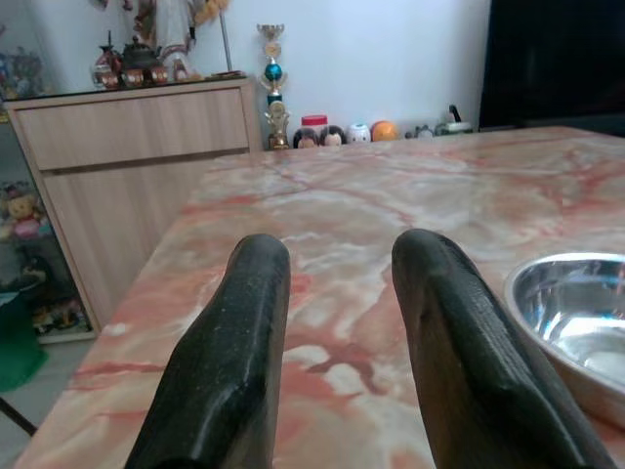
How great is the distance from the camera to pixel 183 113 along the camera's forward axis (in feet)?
3.249

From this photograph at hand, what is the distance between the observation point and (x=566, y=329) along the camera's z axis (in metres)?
0.257

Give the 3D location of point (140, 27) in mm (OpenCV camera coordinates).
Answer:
(-520, -608, 1157)

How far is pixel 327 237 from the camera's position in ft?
1.533

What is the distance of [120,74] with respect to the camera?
983 mm

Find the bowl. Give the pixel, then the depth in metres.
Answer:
[576,317], 0.263 metres

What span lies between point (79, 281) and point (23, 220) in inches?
17.44

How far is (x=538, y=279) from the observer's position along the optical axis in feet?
0.884

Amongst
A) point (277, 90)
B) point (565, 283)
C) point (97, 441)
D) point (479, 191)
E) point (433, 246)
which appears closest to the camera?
point (433, 246)

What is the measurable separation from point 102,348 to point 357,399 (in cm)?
20.8

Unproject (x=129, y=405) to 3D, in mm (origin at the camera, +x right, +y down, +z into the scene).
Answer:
(-121, 112, 254)

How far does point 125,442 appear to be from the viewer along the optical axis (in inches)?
9.02

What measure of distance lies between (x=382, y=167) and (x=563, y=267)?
48.9 centimetres

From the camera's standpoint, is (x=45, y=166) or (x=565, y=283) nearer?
(x=565, y=283)

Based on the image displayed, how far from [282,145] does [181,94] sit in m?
0.563

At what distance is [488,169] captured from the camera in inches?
26.67

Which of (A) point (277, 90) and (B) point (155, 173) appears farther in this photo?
(A) point (277, 90)

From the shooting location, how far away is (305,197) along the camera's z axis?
24.00 inches
